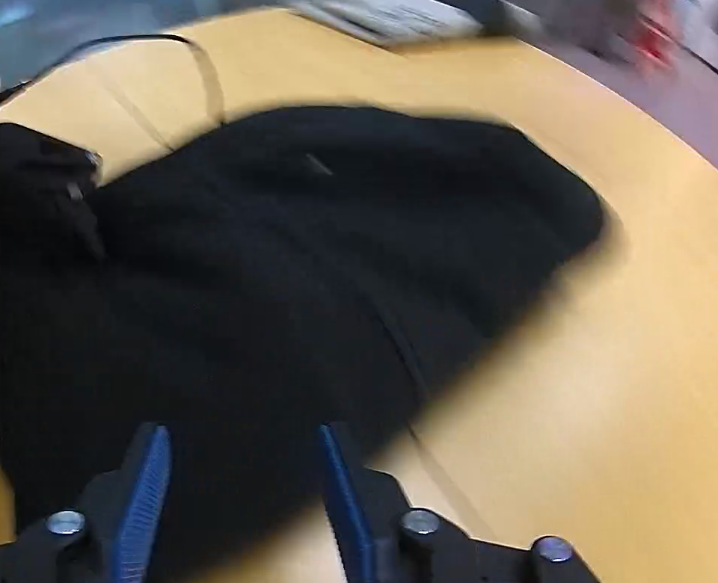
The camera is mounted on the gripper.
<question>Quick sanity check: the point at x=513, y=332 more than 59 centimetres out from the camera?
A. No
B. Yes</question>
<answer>A</answer>
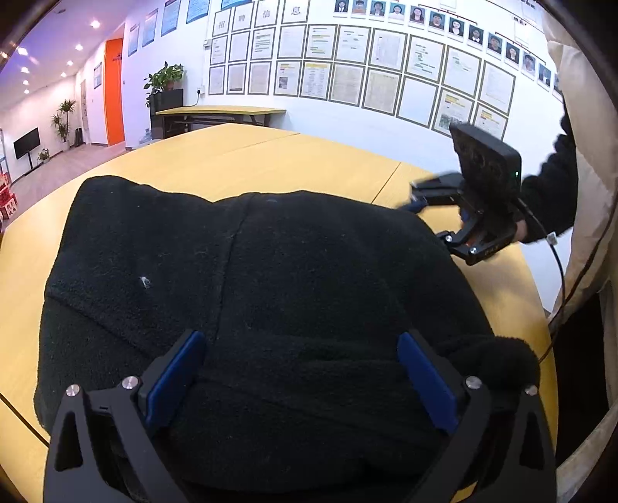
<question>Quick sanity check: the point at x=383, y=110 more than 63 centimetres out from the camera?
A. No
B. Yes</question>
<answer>B</answer>
